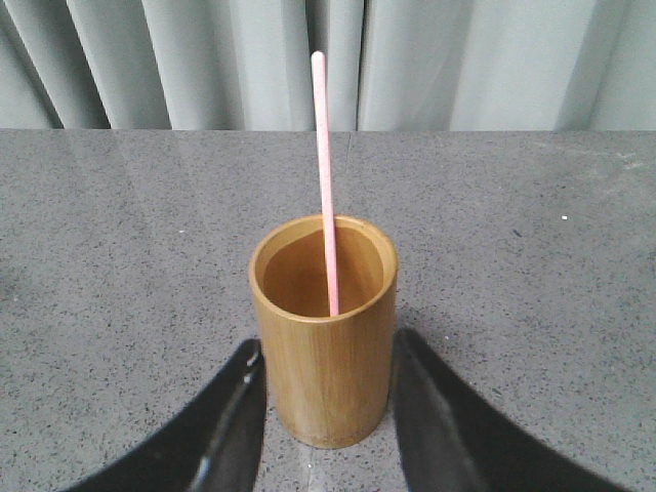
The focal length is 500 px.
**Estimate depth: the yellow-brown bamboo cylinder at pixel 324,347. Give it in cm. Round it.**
25 cm.

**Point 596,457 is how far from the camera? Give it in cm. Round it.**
Roughly 31 cm from the viewpoint.

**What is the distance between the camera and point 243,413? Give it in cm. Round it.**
Roughly 8 cm from the viewpoint.

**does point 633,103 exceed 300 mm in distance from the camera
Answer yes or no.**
yes

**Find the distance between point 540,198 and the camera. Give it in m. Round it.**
0.51 m or so.

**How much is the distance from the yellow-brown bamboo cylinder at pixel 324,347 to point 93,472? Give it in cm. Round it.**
Somewhere around 19 cm.

